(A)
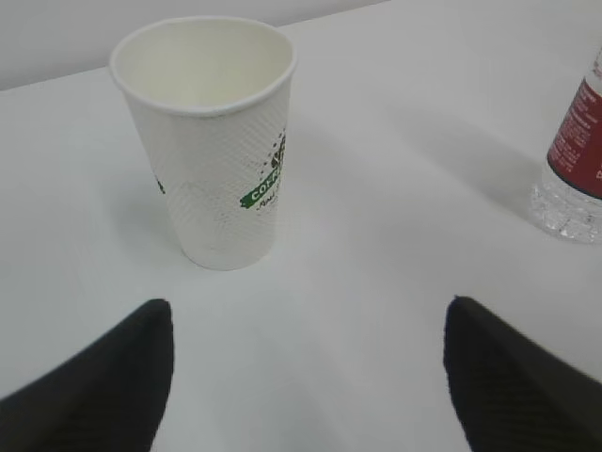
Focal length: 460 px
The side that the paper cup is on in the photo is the left.
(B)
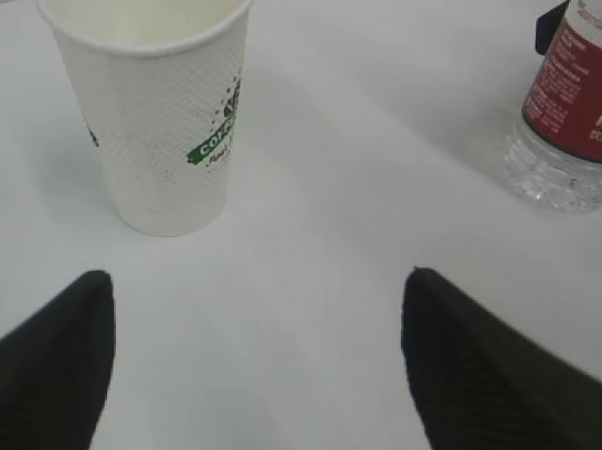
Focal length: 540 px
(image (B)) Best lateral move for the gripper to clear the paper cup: right.
